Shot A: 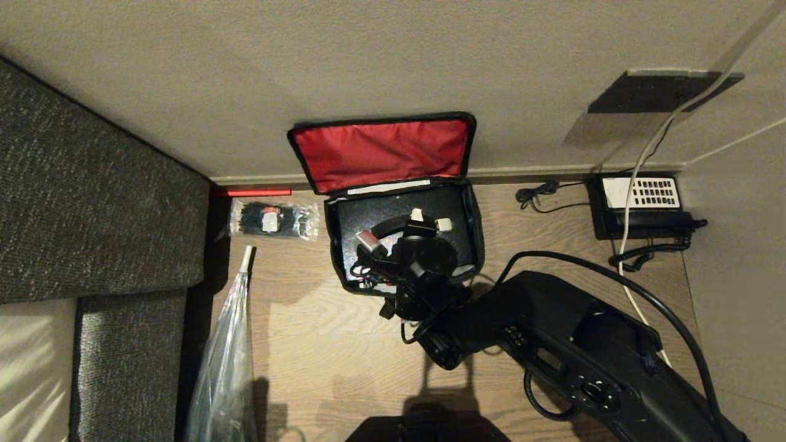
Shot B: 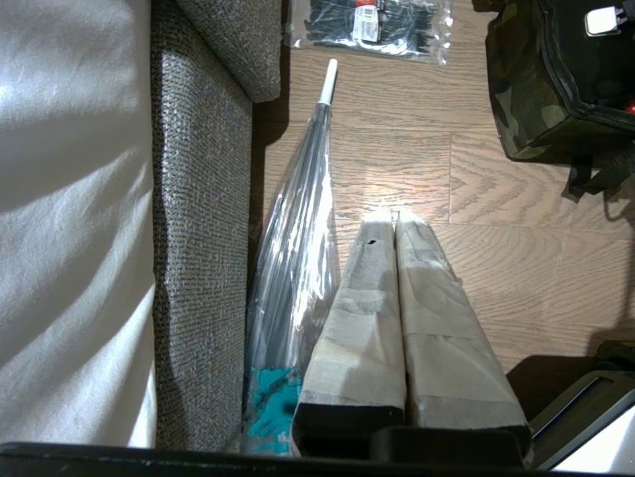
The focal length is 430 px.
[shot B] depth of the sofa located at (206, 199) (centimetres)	34
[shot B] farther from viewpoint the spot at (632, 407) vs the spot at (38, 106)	spot at (632, 407)
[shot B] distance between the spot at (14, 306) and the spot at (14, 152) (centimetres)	6
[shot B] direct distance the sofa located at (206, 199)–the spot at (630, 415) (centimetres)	40
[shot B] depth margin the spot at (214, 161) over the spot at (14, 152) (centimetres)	17
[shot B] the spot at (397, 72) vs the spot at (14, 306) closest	spot at (14, 306)
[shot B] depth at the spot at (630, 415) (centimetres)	34
